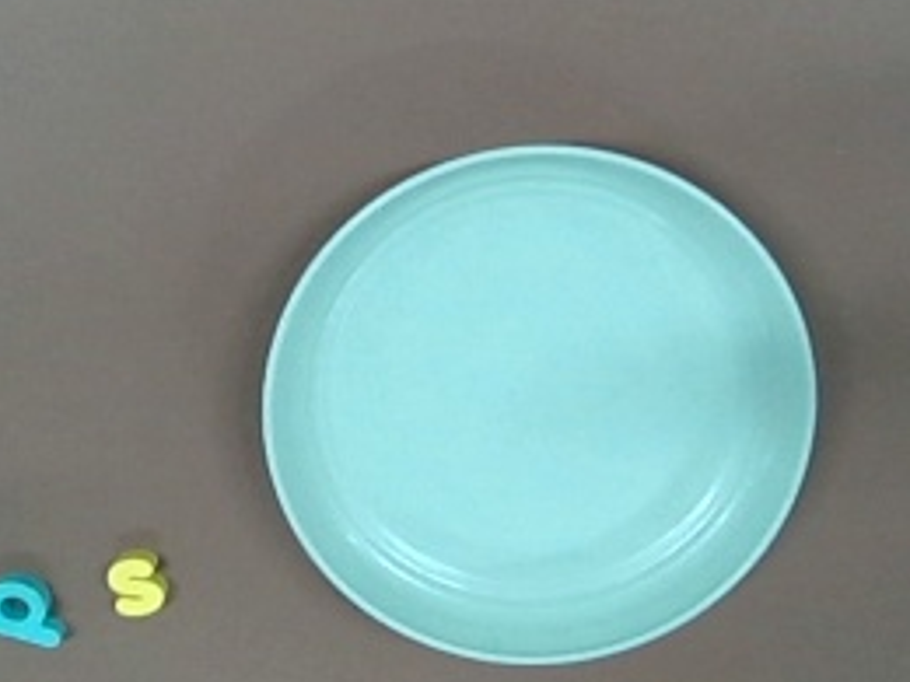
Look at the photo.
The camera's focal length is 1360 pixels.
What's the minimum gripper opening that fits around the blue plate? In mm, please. About 197 millimeters.
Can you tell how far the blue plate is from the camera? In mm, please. The blue plate sits about 500 millimeters away.
